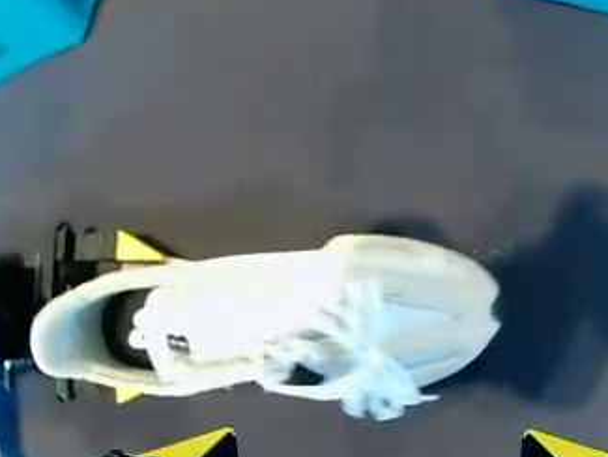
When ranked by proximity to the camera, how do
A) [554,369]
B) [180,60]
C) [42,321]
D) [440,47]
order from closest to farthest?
[42,321]
[554,369]
[440,47]
[180,60]

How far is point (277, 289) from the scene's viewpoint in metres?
0.20

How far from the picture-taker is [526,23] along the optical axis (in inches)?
10.96

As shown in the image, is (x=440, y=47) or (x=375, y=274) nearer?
(x=375, y=274)

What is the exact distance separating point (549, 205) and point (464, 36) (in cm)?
15.8

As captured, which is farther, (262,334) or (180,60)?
(180,60)

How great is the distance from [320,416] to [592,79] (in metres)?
0.37

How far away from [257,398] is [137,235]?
0.16m

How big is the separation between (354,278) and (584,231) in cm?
20.5

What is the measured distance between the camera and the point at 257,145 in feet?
0.98

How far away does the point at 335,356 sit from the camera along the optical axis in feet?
0.64

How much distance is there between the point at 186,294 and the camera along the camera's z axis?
21.0 cm

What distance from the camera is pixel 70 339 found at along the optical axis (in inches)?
8.07

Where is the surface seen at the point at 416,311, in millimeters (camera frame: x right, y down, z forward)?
(62, 46, 208)

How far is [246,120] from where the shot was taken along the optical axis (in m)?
0.30

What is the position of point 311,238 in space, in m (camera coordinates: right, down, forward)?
(0.005, 0.007, 0.286)

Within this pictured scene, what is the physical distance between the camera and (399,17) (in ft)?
0.96

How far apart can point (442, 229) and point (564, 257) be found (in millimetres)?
103

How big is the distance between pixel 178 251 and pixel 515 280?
26.0 cm

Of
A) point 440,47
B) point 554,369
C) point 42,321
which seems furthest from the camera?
point 440,47

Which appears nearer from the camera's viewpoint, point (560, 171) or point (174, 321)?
point (174, 321)

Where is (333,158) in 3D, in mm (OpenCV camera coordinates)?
(21, -52, 290)

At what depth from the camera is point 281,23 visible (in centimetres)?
30.7
